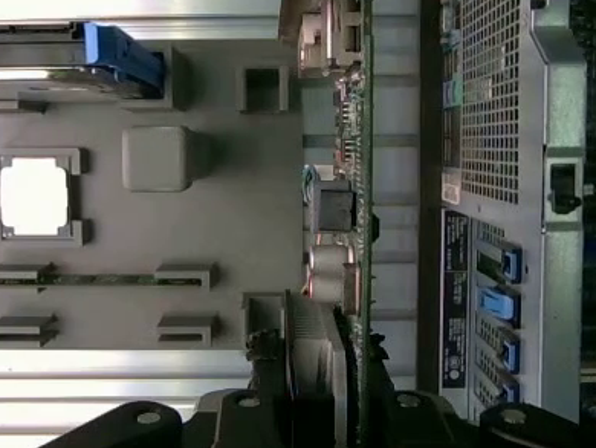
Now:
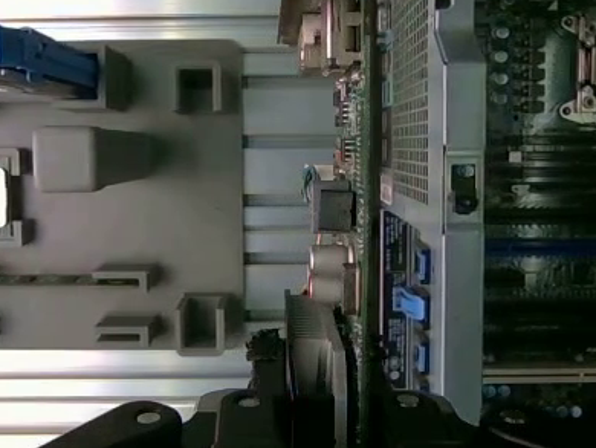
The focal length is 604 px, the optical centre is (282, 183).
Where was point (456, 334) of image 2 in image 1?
[554, 333]
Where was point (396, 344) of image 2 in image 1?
[456, 344]
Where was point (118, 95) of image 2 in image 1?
[179, 95]
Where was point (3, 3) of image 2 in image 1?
[62, 3]
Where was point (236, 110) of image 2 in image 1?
[297, 110]
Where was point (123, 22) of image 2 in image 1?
[182, 21]
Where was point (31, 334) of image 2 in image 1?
[89, 334]
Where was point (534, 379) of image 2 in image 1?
[595, 379]
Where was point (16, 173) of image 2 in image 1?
[76, 173]
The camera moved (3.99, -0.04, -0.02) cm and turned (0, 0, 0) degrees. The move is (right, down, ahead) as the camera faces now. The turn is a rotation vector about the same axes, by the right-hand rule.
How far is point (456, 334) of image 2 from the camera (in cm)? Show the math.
Same point in image 1: (554, 333)
Lens distortion: small
Corrected for the turn = (554, 333) rotated by (0, 0, 0) degrees = (554, 333)
Parallax in x = 554 - 456 = 98 px
Pixels from centre = 554 - 282 = 272 px
Depth = (focal length * move right - pixels from centre * move ahead) / parallax = (604 * 3.99 - 272 * (-0.02)) / 98 = (2409.96 - (-5.44)) / 98 = 2415.4 / 98 = 24.6 cm
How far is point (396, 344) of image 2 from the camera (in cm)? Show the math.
Same point in image 1: (456, 344)
Lens distortion: small
Corrected for the turn = (456, 344) rotated by (0, 0, 0) degrees = (456, 344)
Parallax in x = 456 - 396 = 60 px
Pixels from centre = 456 - 282 = 174 px
Depth = (focal length * move right - pixels from centre * move ahead) / parallax = (604 * 3.99 - 174 * (-0.02)) / 60 = (2409.96 - (-3.48)) / 60 = 2413.44 / 60 = 40.2 cm
